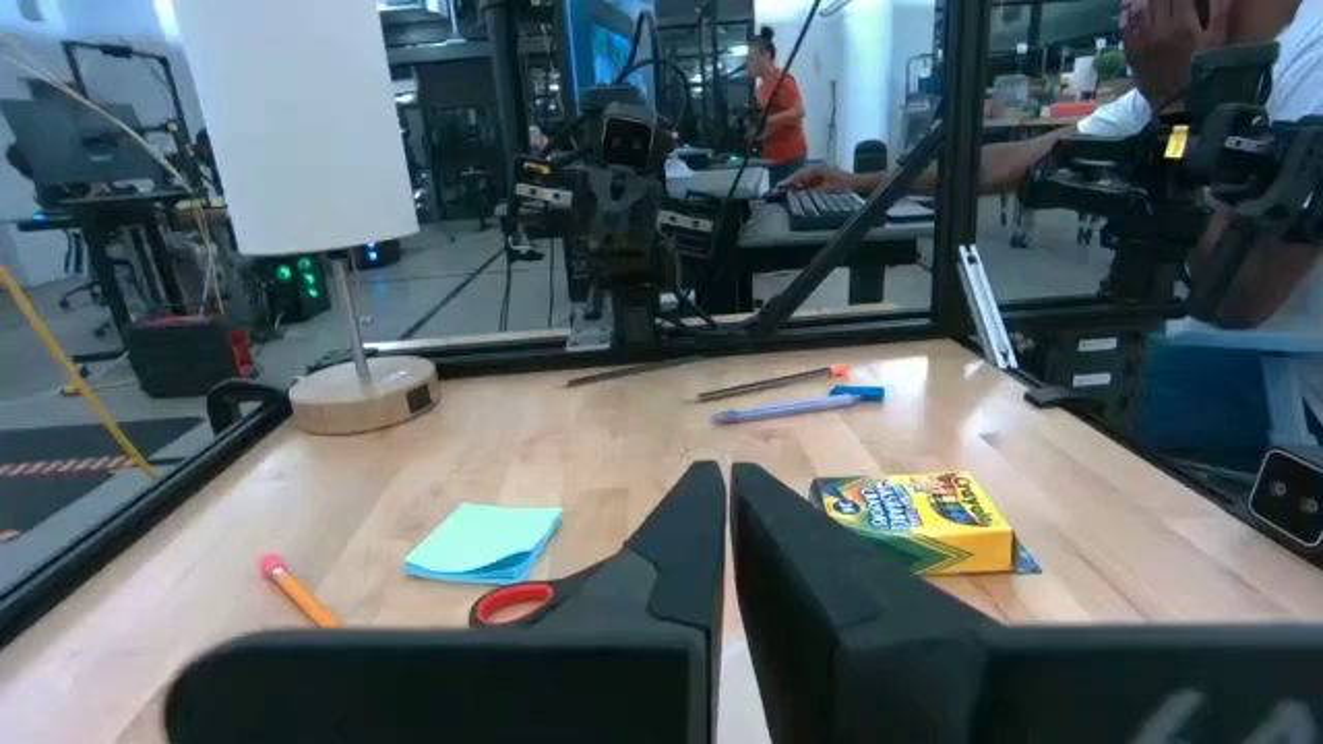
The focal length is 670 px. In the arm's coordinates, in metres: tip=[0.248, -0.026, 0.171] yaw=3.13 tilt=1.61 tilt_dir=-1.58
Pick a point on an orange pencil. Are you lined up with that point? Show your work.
Orange pencil: pixel (273, 565)
Going straight down, the gripper lands: below the image
Error right in the image ≈ -0.269 m
Error up in the image ≈ 0.257 m
Image right, in the arm's axes = (cos(yaw), sin(yaw)) = (cos(3.13), sin(3.13)) = (-1.000, 0.012)
Image up, in the arm's axes = (-sin(yaw), cos(yaw)) = (-0.012, -1.000)
Move = error right * image right + error up * image up = -0.269 * (-1.000, 0.012) + 0.257 * (-0.012, -1.000) = (0.266, -0.260) m
Goal = tip + move = (0.248, -0.026) + (0.266, -0.260) = (0.514, -0.286) m
Distance to move = sqrt(0.266^2 + (-0.260)^2) = 0.372 m
Lined up (within 0.02 m)? 0.372 >= 0.02, so no
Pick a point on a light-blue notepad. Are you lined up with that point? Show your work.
Light-blue notepad: pixel (484, 546)
Going straight down, the gripper lands: below the image
Error right in the image ≈ -0.138 m
Error up in the image ≈ 0.268 m
Image right, in the arm's axes = (cos(yaw), sin(yaw)) = (cos(3.13), sin(3.13)) = (-1.000, 0.012)
Image up, in the arm's axes = (-sin(yaw), cos(yaw)) = (-0.012, -1.000)
Move = error right * image right + error up * image up = -0.138 * (-1.000, 0.012) + 0.268 * (-0.012, -1.000) = (0.135, -0.270) m
Goal = tip + move = (0.248, -0.026) + (0.135, -0.270) = (0.383, -0.296) m
Distance to move = sqrt(0.135^2 + (-0.270)^2) = 0.302 m
Lined up (within 0.02 m)? 0.302 >= 0.02, so no
